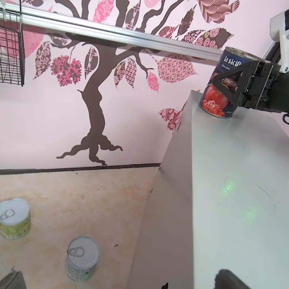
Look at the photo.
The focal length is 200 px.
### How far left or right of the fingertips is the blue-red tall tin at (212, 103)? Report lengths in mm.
197 mm to the right

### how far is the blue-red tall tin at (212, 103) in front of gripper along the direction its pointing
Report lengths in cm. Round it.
About 35 cm

